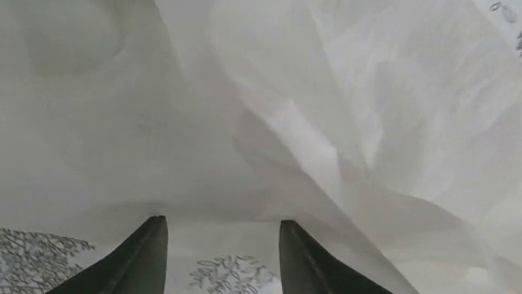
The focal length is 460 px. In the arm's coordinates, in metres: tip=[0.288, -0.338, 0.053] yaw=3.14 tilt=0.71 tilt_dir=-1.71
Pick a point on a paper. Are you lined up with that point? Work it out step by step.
Paper: at (67, 70)
Spot straight below the gripper: (216, 200)
Offset right in the image ≈ -0.056 m
Offset up in the image ≈ 0.052 m
Image right, in the arm's axes = (cos(yaw), sin(yaw)) = (cos(3.14), sin(3.14)) = (-1.000, 0.002)
Image up, in the arm's axes = (-sin(yaw), cos(yaw)) = (-0.002, -1.000)
Move = offset right · image right + offset up · image up = -0.056 · (-1.000, 0.002) + 0.052 · (-0.002, -1.000) = (0.056, -0.052) m
Target = tip + move = (0.288, -0.338) + (0.056, -0.052) = (0.344, -0.390) m
Length of the move = √(0.056² + (-0.052)²) = 0.076 m
Lined up (within 0.02 m)? 0.076 ≥ 0.02, so no
